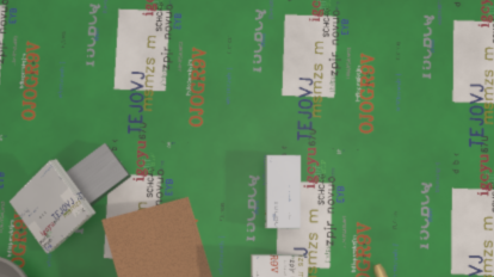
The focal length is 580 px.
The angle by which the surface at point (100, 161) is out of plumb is 90 deg.
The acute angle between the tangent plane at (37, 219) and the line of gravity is 65 deg.
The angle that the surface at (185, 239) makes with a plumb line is 65 deg.
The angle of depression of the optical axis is 80 deg.
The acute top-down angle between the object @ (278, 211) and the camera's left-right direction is 90 deg.
